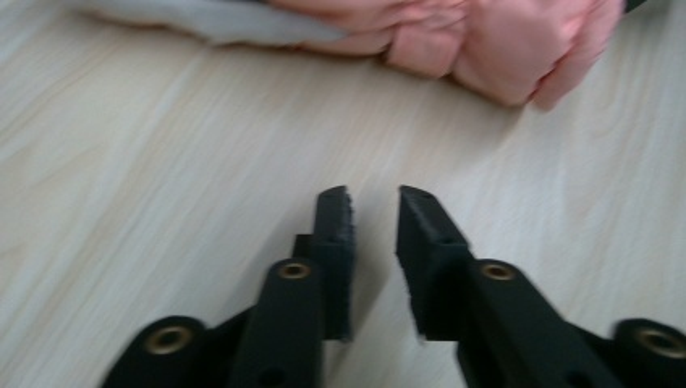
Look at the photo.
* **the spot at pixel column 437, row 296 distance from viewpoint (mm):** 77
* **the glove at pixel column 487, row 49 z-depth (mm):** 117
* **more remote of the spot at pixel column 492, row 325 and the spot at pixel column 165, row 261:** spot at pixel column 165, row 261
